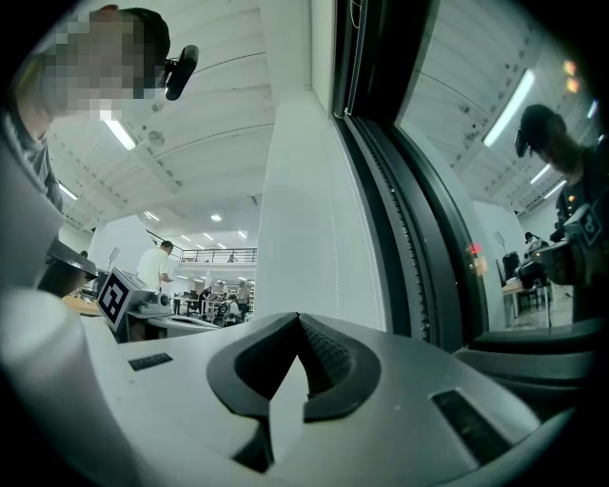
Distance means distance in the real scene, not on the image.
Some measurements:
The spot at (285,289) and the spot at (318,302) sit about 7 cm from each other.
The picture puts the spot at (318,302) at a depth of 25 cm.
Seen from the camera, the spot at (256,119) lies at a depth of 107 cm.
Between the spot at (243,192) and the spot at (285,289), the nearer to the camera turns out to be the spot at (285,289).
